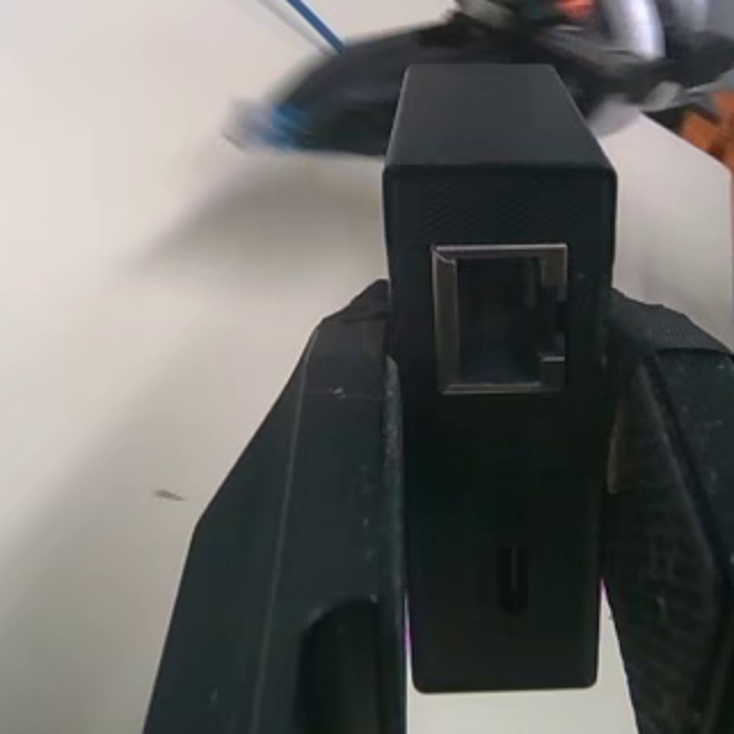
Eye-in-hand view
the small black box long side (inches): 2.8
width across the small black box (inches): 0.7
